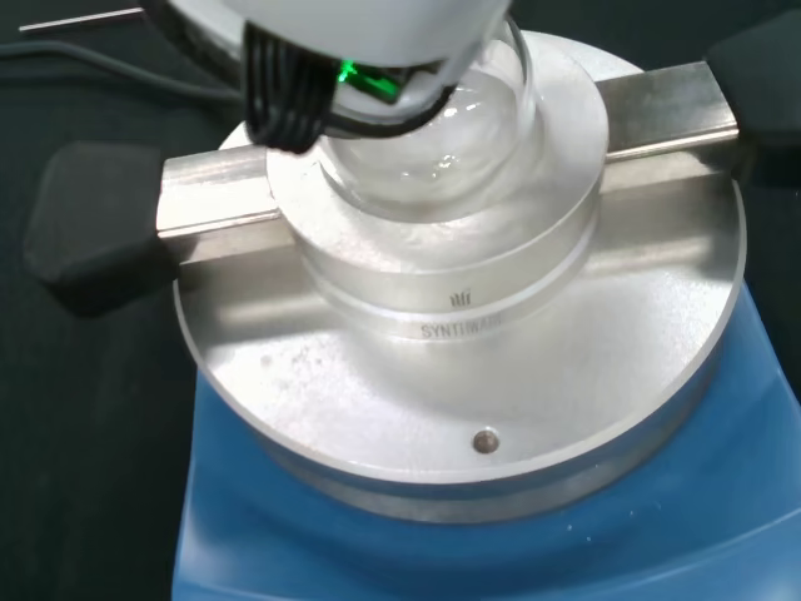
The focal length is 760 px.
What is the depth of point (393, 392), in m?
0.172
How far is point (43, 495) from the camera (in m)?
0.267
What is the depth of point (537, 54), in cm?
18.3
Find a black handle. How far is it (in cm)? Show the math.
Pixel: (95, 251)
Opposite edges: (84, 141), (108, 311)
Size in the image = √((108 - 84)² + (311 - 141)²) = 172 px
Physical size ≈ 4.3 cm
Depth = focal length × physical size / size in the image = 760 × 4.3 / 172 = 19.0 cm
